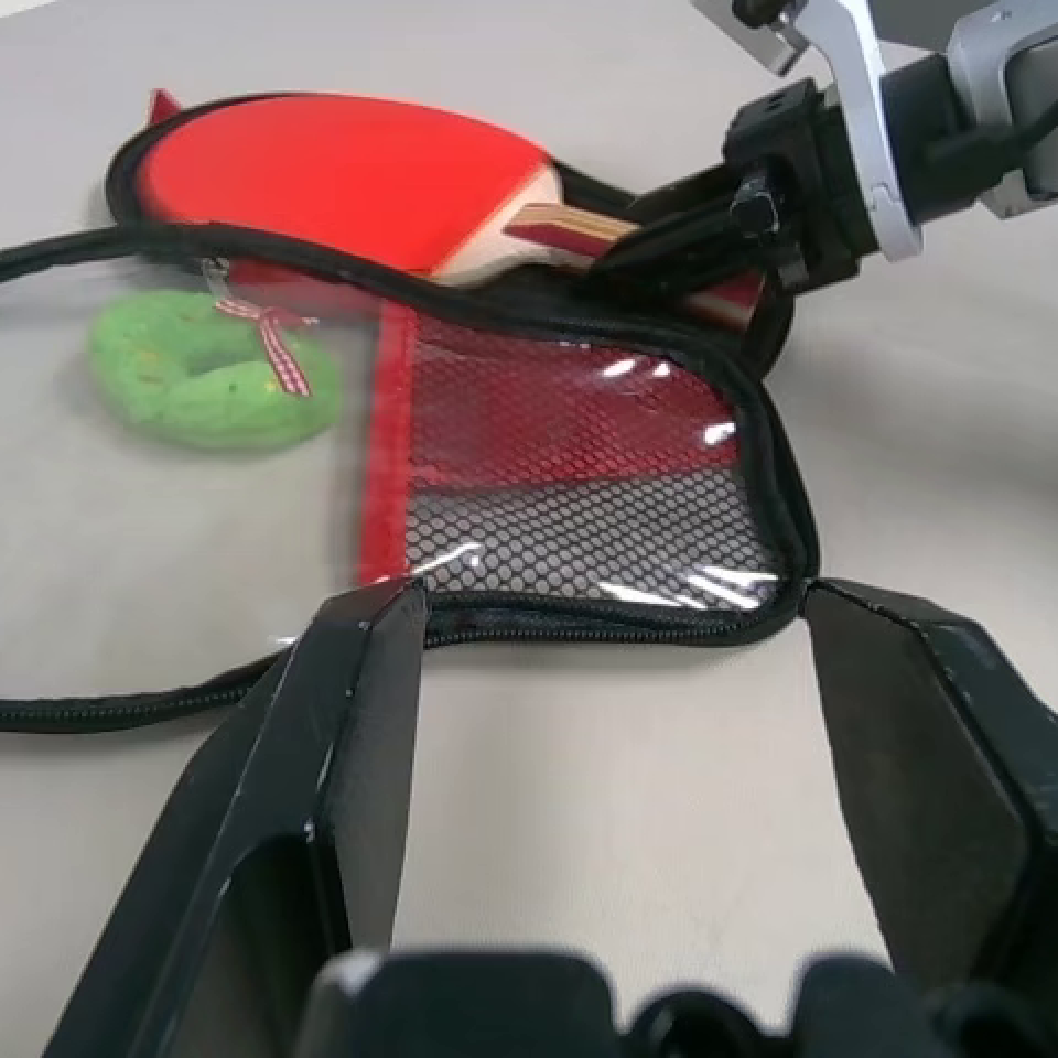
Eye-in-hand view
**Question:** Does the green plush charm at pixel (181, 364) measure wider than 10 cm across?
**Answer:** No

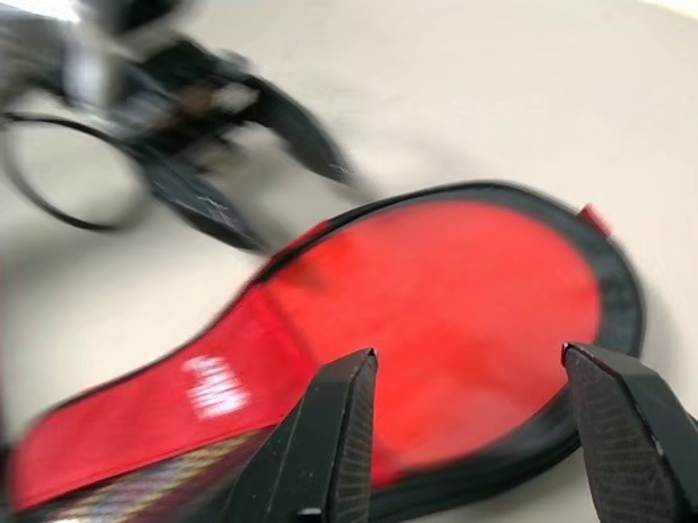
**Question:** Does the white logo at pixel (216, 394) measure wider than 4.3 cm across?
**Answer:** No

